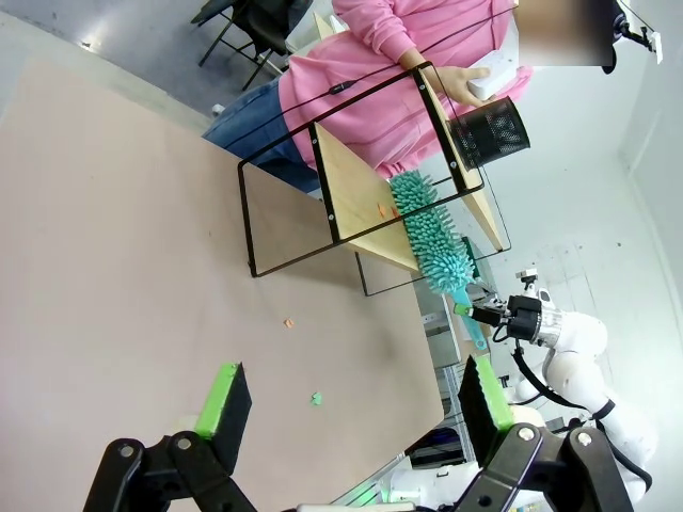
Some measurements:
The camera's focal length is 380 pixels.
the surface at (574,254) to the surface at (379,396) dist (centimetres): 315.4
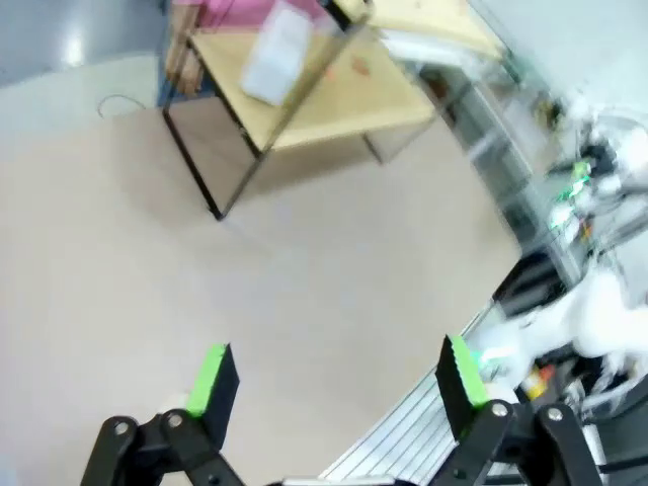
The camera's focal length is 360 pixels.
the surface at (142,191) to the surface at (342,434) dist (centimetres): 43.0
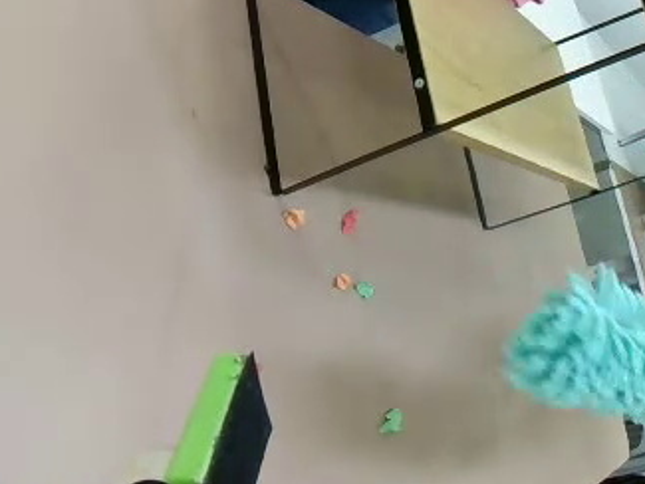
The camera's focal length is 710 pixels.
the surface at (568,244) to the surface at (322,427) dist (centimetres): 77.1
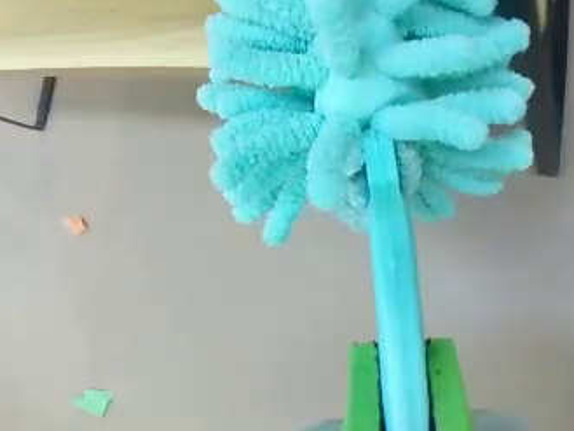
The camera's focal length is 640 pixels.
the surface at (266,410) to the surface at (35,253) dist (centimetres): 22.8
